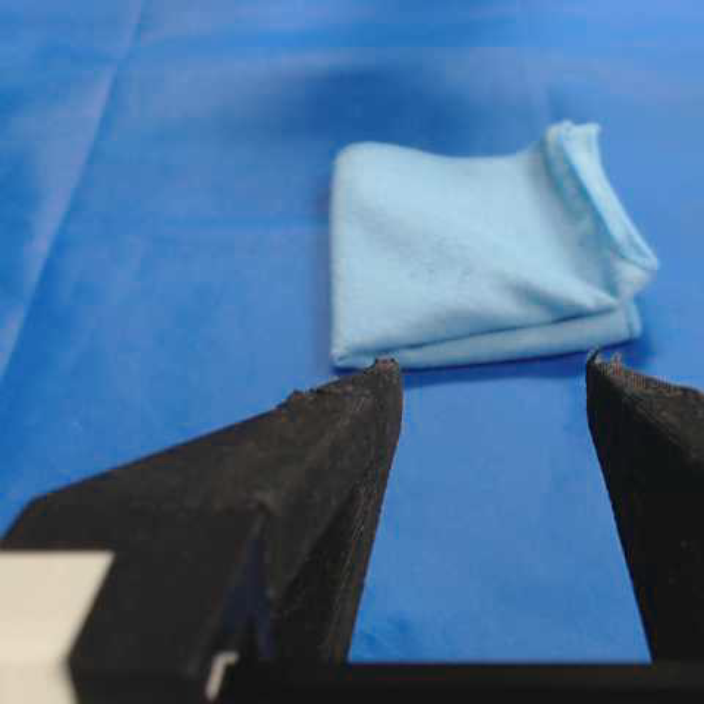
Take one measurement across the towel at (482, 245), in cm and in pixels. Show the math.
Real size: about 14.6 cm
Endpoints: (331, 261), (637, 230)
Apparent size = sqrt((637 - 331)^2 + (261 - 230)^2) = 308 px
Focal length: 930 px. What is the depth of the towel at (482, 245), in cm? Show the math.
Depth = focal length * real size / apparent size = 930 * 14.6 / 308 = 44.1 cm
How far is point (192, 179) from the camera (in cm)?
50.5
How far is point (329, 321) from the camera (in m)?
0.429
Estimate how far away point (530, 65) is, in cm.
59.2
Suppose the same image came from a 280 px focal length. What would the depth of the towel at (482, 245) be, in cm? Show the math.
Depth = focal length * real size / apparent size = 280 * 14.6 / 308 = 13.3 cm
